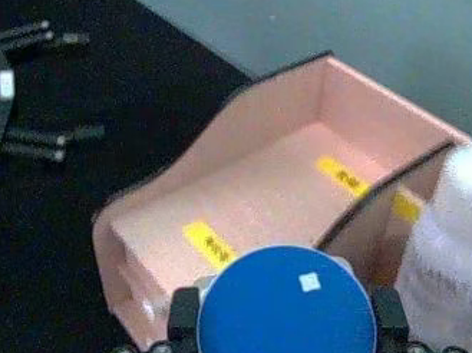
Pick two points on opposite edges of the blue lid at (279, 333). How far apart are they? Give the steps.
True size ≈ 4.7 cm
Edges: (198, 333), (375, 333)
Apparent size = 375 − 198 = 177 px
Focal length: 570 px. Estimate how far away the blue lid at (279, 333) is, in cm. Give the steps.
Distance from the camera = focal length × true size ÷ apparent size = 570 × 4.7 ÷ 177 = 15.1 cm
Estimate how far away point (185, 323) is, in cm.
14.5
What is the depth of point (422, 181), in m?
0.318
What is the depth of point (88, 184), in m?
0.477
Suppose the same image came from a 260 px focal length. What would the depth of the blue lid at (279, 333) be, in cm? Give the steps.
Distance from the camera = focal length × true size ÷ apparent size = 260 × 4.7 ÷ 177 = 6.9 cm
